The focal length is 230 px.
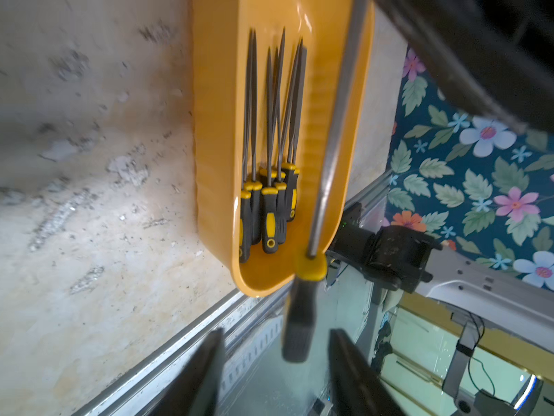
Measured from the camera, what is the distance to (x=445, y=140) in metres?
0.526

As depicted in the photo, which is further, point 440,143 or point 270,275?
point 440,143

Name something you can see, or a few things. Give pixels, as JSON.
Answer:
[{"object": "handle", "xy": [297, 324]}, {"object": "box", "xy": [211, 144]}]

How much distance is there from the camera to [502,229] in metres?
0.513

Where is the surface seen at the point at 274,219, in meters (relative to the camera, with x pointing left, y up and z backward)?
(0.003, -0.012, -0.233)

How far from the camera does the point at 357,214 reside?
0.480 meters

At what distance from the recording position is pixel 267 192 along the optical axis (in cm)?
23.0

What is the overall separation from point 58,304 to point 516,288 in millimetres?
421

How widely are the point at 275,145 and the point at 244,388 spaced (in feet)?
1.030

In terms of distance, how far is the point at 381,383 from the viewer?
6.4 cm

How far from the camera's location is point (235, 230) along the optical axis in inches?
5.79

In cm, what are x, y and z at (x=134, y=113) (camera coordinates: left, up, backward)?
(9.0, 5.6, -14.8)

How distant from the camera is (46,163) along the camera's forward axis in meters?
0.124

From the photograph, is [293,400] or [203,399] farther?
[293,400]

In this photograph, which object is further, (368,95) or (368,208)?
(368,208)

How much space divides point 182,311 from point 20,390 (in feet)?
0.338

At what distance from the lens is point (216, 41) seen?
13.1 centimetres

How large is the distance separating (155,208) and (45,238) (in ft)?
0.196
